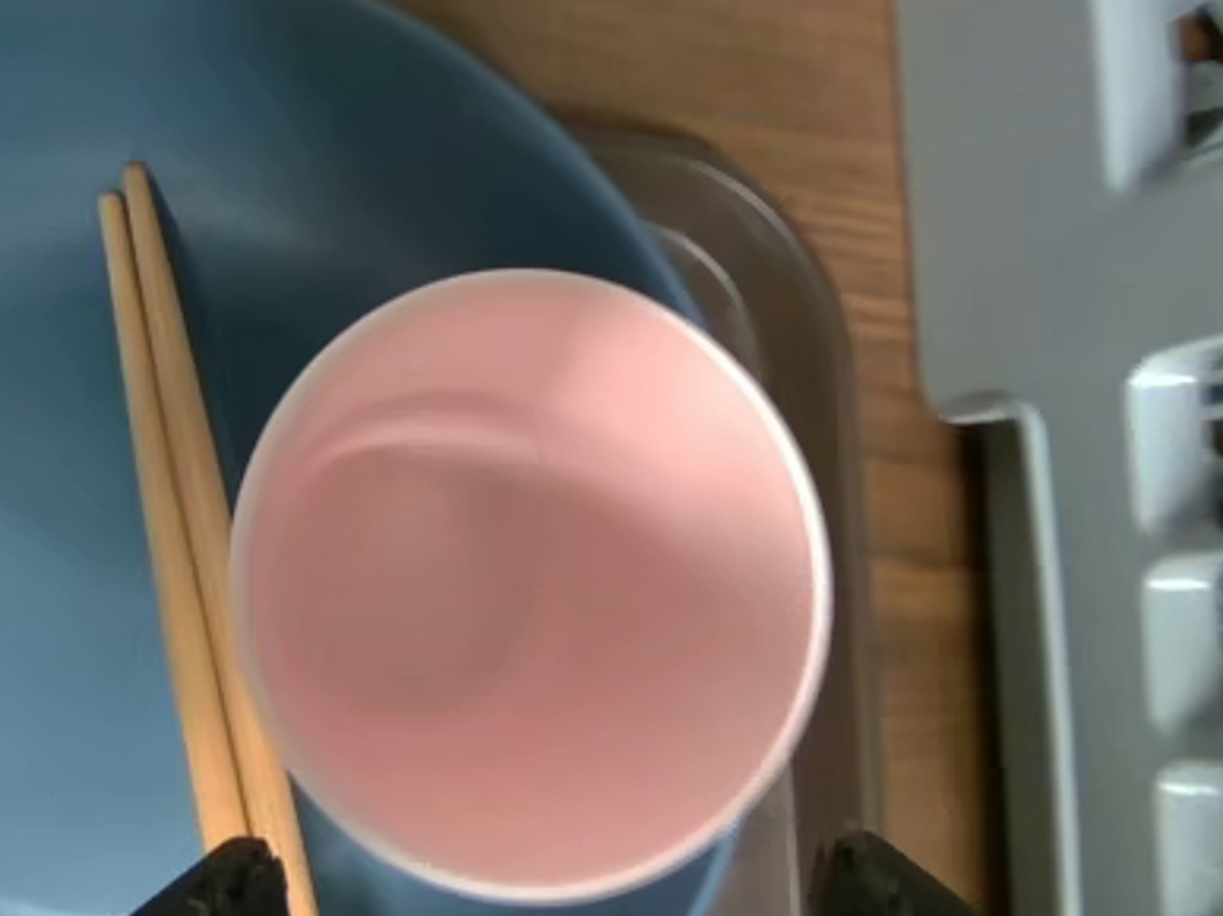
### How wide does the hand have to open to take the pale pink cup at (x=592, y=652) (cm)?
Approximately 7.7 cm

